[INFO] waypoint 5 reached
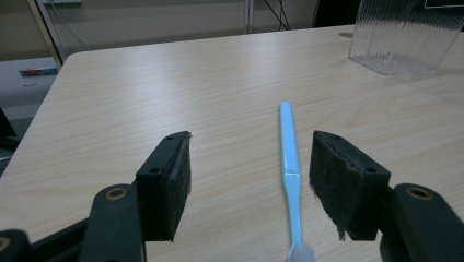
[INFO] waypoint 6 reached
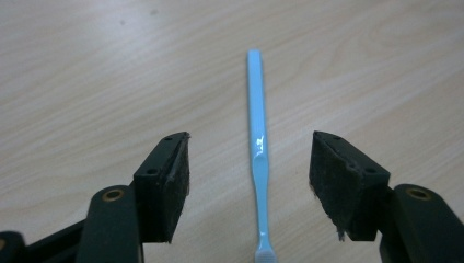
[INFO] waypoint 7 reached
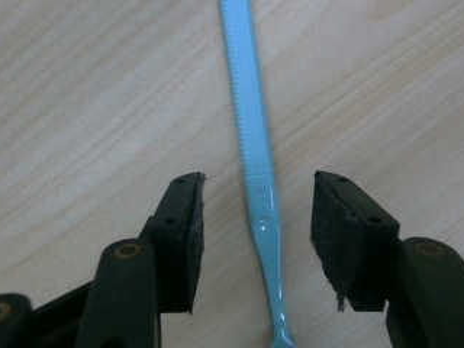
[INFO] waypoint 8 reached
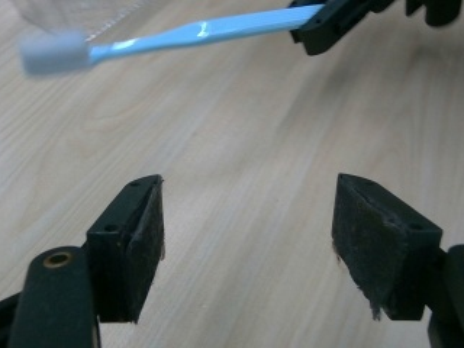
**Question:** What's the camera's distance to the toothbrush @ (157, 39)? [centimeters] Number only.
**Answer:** 15.2

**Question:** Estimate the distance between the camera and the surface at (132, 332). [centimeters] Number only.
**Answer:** 15.6

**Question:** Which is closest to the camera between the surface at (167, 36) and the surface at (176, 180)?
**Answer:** surface at (167, 36)

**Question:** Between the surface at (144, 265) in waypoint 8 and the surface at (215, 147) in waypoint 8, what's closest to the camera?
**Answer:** surface at (144, 265) in waypoint 8

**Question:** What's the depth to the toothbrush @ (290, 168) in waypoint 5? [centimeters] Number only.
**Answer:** 17.0

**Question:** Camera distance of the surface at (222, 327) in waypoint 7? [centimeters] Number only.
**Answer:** 14.2

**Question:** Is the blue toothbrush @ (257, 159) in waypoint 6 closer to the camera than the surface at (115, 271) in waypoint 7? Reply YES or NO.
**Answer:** NO

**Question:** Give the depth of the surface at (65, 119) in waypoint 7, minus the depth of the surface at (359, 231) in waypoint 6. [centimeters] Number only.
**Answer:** 6.3

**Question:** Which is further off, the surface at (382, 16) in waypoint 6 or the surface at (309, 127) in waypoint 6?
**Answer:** surface at (382, 16) in waypoint 6

